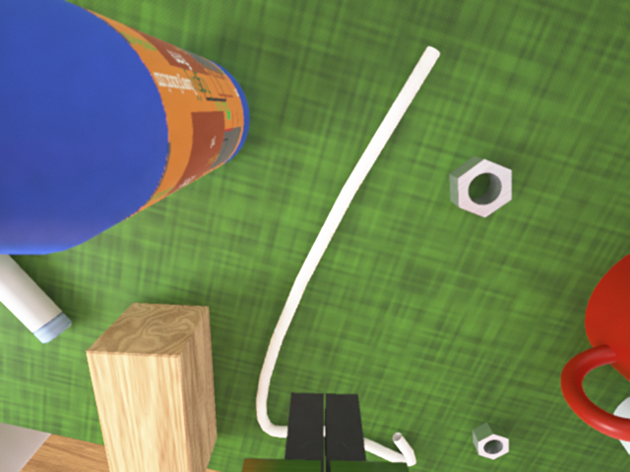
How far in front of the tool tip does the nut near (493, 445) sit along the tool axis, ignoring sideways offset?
3.3 in
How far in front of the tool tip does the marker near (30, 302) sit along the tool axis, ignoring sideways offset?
3.0 in
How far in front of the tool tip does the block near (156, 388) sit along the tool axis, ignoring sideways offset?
1.6 in
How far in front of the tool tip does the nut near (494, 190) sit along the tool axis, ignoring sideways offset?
3.2 in
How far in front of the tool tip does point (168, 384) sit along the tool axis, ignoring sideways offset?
1.6 in
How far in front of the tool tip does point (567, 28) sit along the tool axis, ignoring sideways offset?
3.5 in
